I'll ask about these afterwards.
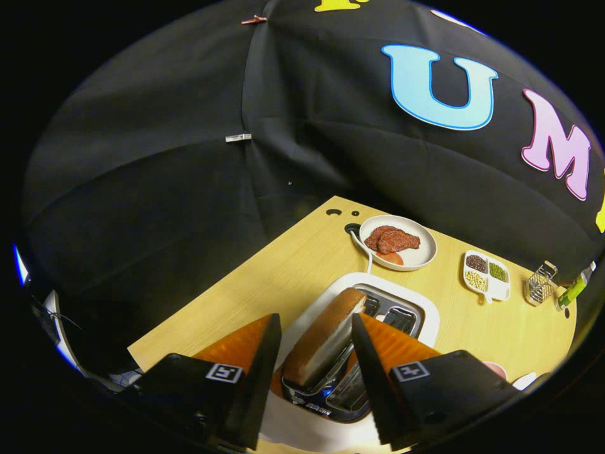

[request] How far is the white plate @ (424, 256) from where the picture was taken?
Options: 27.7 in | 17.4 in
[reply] 17.4 in
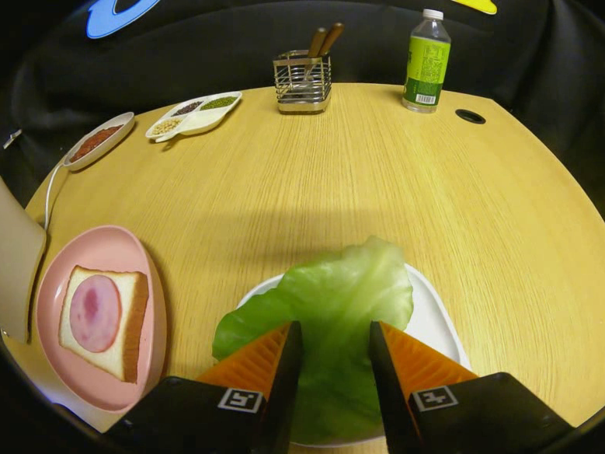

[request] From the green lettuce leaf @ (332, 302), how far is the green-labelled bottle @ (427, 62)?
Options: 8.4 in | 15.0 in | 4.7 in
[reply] 15.0 in
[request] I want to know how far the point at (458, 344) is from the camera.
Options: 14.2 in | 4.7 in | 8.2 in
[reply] 4.7 in
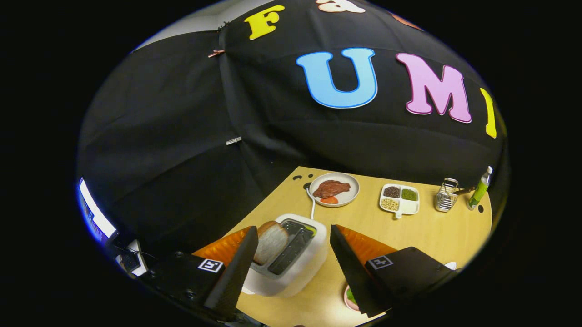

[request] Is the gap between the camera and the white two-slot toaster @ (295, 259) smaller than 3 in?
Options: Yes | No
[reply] No
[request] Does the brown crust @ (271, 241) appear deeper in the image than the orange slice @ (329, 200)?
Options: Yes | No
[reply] No
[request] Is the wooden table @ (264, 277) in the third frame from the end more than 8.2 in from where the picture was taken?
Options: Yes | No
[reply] Yes
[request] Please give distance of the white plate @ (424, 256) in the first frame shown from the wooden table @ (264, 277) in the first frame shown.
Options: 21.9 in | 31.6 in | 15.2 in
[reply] 15.2 in
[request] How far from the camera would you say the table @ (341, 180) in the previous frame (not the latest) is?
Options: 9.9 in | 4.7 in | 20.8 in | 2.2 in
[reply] 9.9 in
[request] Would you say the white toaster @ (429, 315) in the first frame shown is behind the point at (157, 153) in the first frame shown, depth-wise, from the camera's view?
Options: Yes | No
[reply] No
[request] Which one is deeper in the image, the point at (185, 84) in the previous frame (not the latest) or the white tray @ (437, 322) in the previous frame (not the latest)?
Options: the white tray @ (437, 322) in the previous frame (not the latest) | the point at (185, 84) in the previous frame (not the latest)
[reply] the point at (185, 84) in the previous frame (not the latest)
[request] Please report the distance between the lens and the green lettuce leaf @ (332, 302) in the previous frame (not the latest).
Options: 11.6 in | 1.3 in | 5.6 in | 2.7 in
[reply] 5.6 in
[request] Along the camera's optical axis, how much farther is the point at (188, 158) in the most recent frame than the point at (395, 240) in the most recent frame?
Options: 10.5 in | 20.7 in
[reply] 10.5 in
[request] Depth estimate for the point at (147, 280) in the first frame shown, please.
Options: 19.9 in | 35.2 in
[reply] 19.9 in
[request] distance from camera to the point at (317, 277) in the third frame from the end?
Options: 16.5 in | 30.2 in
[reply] 16.5 in
